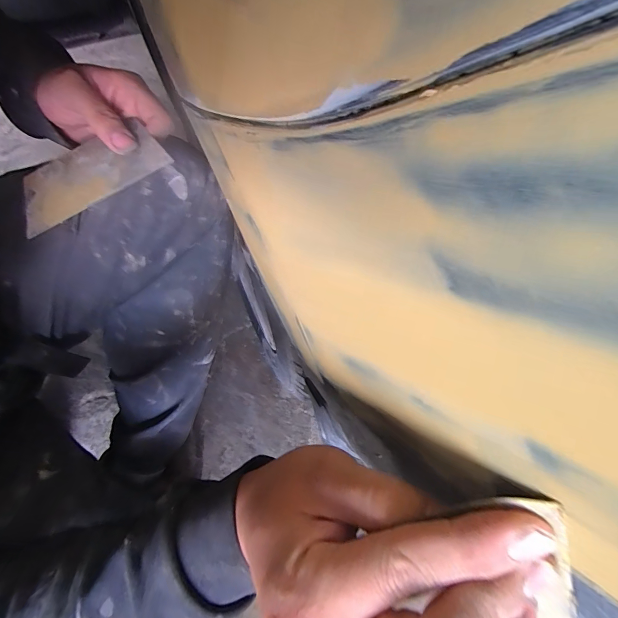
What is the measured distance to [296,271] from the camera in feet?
0.544

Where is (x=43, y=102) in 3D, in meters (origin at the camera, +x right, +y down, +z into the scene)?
(-0.223, -0.173, 0.295)

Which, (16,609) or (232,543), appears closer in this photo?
(232,543)

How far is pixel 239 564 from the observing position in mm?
185

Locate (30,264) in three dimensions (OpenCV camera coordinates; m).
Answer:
(-0.294, -0.047, 0.371)

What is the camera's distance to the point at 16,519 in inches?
13.49

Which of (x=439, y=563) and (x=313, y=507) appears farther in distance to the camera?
(x=313, y=507)

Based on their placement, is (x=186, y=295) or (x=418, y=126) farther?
(x=186, y=295)

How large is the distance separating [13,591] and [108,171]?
1.013 ft

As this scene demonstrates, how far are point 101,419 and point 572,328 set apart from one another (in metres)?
0.807

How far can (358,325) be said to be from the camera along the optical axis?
0.149 metres

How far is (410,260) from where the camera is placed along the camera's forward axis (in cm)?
9.6

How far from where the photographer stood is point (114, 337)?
42.0 centimetres

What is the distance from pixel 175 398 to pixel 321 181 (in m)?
0.447

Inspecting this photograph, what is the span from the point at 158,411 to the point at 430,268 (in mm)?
471

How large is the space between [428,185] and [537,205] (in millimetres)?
23

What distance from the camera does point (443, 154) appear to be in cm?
7.1

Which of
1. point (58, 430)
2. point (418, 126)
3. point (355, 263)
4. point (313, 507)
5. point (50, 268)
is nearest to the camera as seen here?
point (418, 126)

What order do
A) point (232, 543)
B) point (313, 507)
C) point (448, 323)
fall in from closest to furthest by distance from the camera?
point (448, 323) < point (313, 507) < point (232, 543)

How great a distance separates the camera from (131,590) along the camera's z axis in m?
0.196

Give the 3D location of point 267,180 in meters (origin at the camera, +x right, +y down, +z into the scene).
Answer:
(-0.017, -0.052, 0.142)

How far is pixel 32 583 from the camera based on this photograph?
222 mm

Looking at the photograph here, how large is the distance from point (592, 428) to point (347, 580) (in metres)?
0.097
